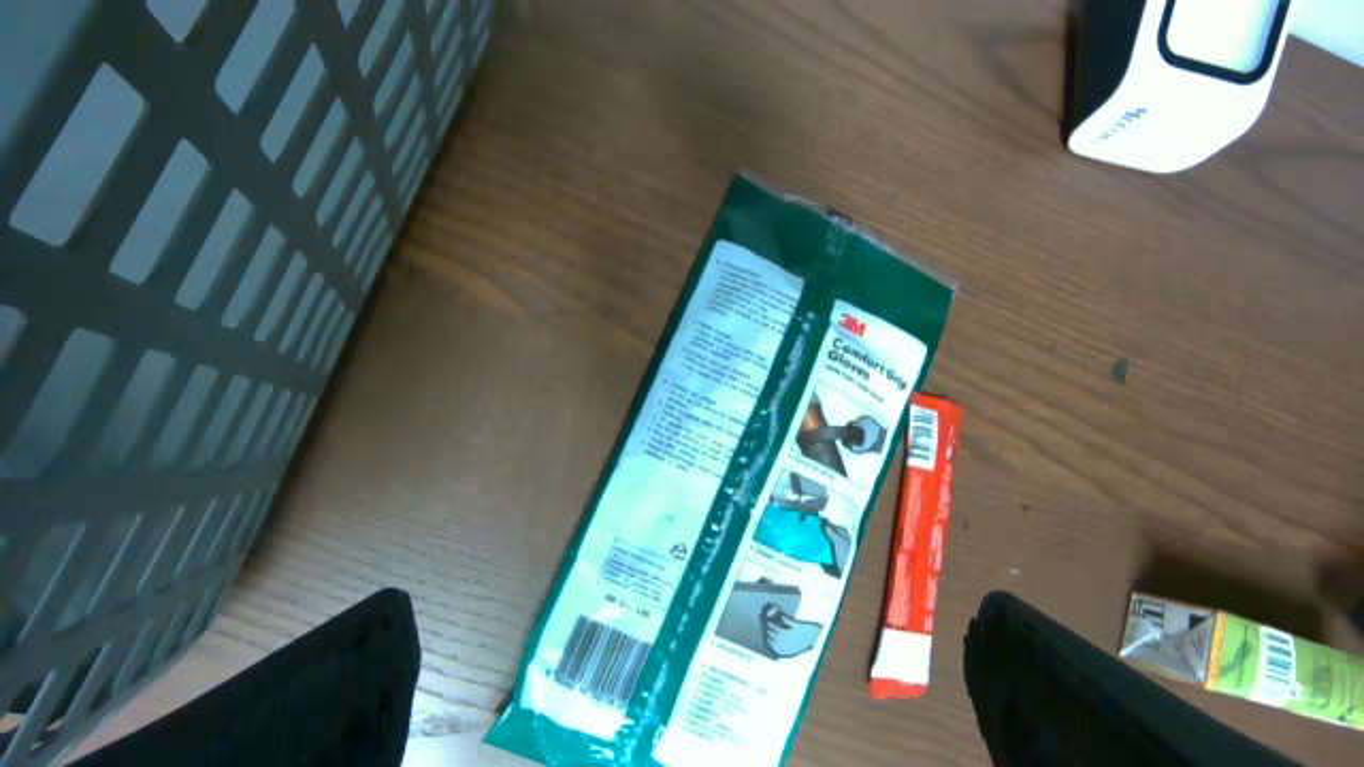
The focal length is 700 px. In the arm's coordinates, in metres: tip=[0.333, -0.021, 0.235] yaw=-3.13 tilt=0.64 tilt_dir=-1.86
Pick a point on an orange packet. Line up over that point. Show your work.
Orange packet: at (934, 414)
Spot straight below the gripper: (568, 530)
Offset right in the image ≈ 0.192 m
Offset up in the image ≈ 0.062 m
Image right, in the arm's axes = (cos(yaw), sin(yaw)) = (cos(-3.13), sin(-3.13)) = (-1.000, -0.012)
Image up, in the arm's axes = (-sin(yaw), cos(yaw)) = (0.012, -1.000)
Move = offset right · image right + offset up · image up = 0.192 · (-1.000, -0.012) + 0.062 · (0.012, -1.000) = (-0.191, -0.064) m
Goal = tip + move = (0.333, -0.021) + (-0.191, -0.064) = (0.142, -0.085) m
Distance to move = √((-0.191)² + (-0.064)²) = 0.201 m
Lined up before the move (within 0.02 m)? 0.201 ≥ 0.02, so no
